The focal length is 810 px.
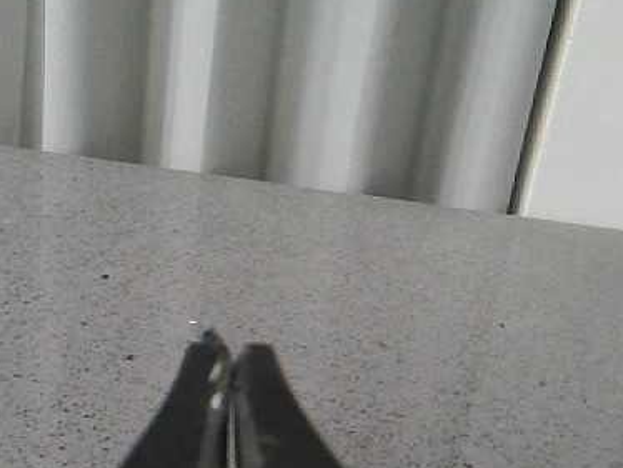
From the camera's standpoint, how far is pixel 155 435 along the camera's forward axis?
3.48 inches

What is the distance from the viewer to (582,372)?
0.500 meters

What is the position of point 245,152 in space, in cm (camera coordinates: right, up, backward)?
(-5.9, 7.3, -72.7)

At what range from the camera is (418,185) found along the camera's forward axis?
0.742 m

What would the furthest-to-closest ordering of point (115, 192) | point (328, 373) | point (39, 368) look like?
point (115, 192)
point (328, 373)
point (39, 368)

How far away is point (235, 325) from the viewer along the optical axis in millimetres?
489

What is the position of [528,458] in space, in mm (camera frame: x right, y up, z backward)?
(104, -108, -418)

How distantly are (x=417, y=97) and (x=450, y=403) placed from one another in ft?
1.088

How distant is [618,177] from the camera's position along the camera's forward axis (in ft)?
2.283

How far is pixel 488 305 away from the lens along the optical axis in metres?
0.558

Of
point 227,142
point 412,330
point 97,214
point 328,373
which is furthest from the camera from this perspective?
point 227,142

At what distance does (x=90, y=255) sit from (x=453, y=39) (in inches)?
13.78

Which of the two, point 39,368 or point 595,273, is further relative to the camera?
point 595,273

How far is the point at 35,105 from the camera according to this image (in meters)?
0.728

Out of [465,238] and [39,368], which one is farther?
[465,238]

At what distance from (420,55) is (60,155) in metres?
0.325

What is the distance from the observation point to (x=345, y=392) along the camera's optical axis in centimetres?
44.5

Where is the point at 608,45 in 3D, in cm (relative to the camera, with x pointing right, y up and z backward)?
(22.8, 14.6, -65.0)

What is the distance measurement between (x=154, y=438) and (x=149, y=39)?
2.157 ft

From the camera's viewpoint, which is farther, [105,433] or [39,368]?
[39,368]

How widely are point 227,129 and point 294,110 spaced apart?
0.199 ft

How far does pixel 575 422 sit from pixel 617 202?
0.997 feet

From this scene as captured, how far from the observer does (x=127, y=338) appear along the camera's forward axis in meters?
0.458
